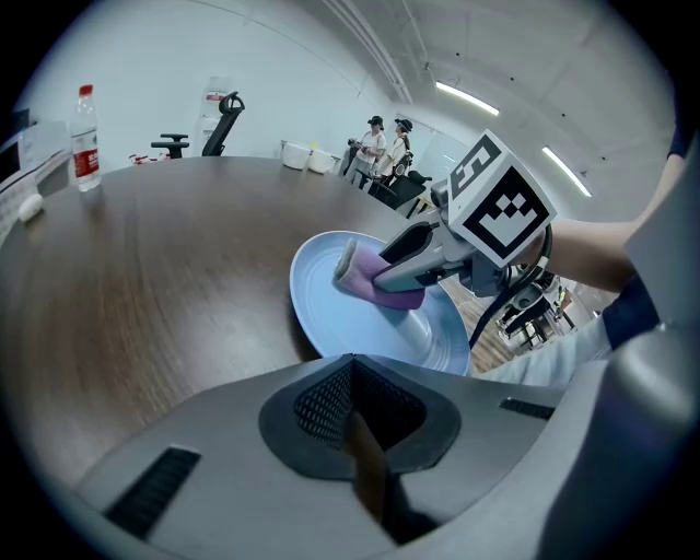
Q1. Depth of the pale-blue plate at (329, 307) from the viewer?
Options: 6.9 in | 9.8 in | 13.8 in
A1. 6.9 in

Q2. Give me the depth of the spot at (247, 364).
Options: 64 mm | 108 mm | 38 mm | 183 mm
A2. 108 mm

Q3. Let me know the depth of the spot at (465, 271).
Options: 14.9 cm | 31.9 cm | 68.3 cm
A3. 14.9 cm

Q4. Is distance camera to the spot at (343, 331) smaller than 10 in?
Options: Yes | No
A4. Yes

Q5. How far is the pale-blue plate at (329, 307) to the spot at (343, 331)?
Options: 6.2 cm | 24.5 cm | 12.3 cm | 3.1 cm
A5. 3.1 cm

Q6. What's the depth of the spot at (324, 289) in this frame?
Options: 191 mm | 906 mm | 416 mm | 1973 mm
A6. 191 mm

